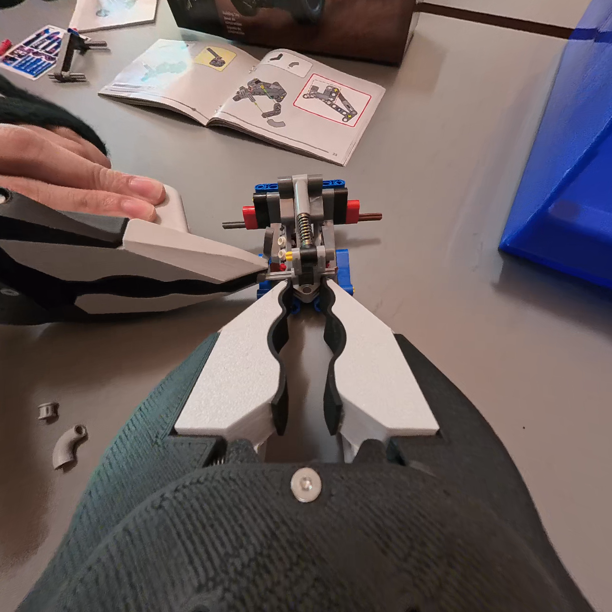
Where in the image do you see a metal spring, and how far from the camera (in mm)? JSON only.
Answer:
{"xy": [304, 225], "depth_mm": 128}

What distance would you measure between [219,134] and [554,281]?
0.282 m

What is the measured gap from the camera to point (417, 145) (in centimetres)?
21.2

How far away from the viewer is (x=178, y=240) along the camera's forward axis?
0.115 metres

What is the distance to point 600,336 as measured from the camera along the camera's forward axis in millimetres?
149

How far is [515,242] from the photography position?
5.50 inches

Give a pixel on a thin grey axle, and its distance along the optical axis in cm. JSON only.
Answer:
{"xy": [278, 273], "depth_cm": 14.3}

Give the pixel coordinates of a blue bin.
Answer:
(569, 198)

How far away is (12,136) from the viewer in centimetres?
9.8

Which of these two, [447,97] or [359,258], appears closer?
[359,258]

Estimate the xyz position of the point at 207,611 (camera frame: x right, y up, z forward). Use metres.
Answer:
(-0.014, -0.044, 0.037)

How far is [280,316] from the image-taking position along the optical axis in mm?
103

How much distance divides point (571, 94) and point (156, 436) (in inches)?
11.04

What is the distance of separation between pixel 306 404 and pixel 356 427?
0.269 ft

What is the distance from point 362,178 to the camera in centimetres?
20.3

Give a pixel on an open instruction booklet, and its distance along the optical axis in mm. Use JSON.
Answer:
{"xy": [265, 99], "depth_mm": 228}

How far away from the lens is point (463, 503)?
47 mm

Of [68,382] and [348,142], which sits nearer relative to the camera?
[68,382]

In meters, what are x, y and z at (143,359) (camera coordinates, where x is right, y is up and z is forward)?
(-0.102, -0.034, 0.160)

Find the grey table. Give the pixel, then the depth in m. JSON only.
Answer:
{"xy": [430, 298], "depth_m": 0.164}

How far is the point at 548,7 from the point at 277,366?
46.7 cm

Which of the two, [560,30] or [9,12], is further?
[9,12]

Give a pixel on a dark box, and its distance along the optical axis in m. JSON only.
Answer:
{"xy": [298, 26], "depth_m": 0.247}
